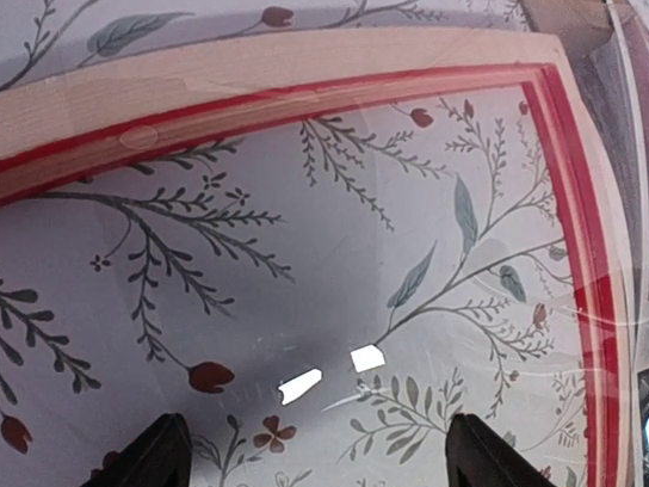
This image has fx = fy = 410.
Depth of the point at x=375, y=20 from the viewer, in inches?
Roughly 5 in.
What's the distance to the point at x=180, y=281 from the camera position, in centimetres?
Roughly 10 cm.
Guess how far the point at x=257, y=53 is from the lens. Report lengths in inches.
Roughly 4 in.
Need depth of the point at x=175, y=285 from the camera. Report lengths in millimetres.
Roughly 99 mm.
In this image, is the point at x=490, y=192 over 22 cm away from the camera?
No.
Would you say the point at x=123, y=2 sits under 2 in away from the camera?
No.
